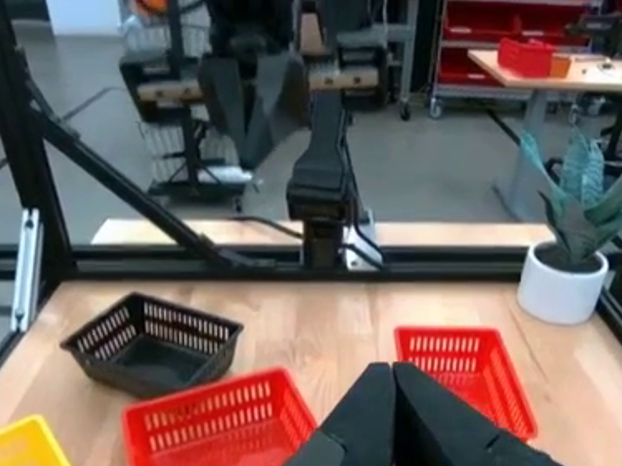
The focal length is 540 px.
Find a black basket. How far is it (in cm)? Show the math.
Pixel: (153, 349)
Opposite edges: (84, 328), (227, 371)
Size in the image = √((227 − 84)² + (371 − 328)²) = 149 px
Real size ≈ 16.0 cm
Depth = focal length × real size ÷ size in the image = 540 × 16.0 ÷ 149 = 58.0 cm
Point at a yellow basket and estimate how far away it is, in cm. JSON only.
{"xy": [9, 465], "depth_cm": 44.4}
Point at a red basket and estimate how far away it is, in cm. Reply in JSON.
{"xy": [214, 435], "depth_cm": 50.4}
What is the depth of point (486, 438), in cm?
7.1
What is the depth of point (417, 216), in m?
2.78
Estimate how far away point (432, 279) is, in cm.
74.2
